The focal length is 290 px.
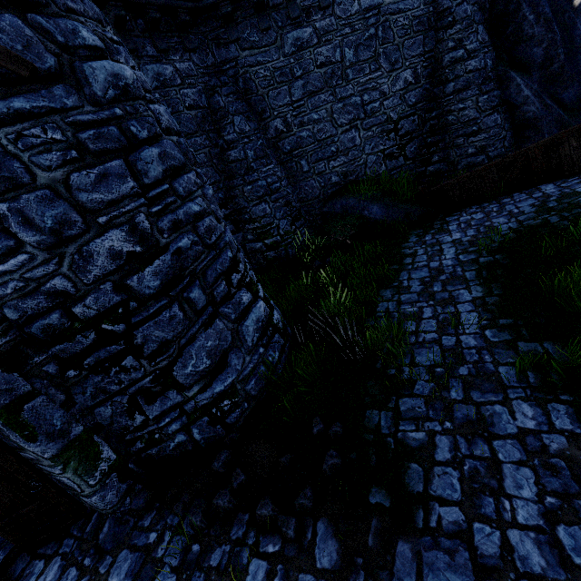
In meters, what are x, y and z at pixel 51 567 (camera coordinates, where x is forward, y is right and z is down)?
(3.70, -3.05, 3.53)

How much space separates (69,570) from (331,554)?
132 inches

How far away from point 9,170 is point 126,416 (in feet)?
10.9

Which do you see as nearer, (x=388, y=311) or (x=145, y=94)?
(x=145, y=94)

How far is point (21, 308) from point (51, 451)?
167 cm

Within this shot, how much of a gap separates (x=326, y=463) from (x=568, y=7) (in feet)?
53.0

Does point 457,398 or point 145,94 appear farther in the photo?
point 145,94

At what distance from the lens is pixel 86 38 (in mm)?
3555

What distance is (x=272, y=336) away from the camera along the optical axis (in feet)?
19.1

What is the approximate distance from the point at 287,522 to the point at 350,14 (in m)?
13.1

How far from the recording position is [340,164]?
11.1 meters

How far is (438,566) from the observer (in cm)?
254

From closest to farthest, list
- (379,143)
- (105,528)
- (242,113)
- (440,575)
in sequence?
1. (440,575)
2. (105,528)
3. (242,113)
4. (379,143)

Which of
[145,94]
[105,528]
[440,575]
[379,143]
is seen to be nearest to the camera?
[440,575]

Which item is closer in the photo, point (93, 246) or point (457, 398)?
point (93, 246)

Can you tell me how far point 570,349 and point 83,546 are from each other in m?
6.93

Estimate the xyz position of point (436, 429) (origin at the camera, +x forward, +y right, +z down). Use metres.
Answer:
(3.61, 1.81, 1.73)

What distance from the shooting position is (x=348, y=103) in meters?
10.3

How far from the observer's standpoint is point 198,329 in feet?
14.7

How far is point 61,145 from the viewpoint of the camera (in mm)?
3197

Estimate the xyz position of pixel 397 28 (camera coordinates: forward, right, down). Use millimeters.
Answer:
(9688, 3557, -8734)

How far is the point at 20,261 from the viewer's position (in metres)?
3.12

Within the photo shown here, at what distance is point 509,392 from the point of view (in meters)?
3.74
